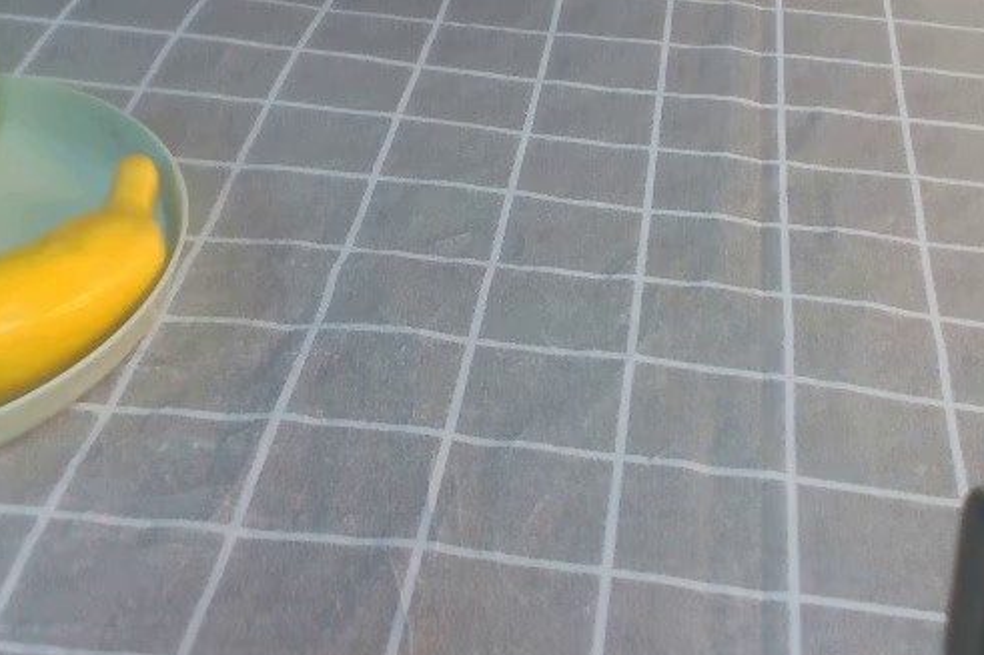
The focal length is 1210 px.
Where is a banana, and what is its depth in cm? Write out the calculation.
Location: (47, 299)
Opposite edges: (29, 246), (95, 346)
Apparent size = √((95 − 29)² + (346 − 246)²) = 120 px
True size ≈ 3.3 cm
Distance = focal length × true size / apparent size = 1210 × 3.3 / 120 = 33.3 cm
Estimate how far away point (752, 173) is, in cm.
45.8
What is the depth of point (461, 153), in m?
0.453
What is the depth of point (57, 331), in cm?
33.6
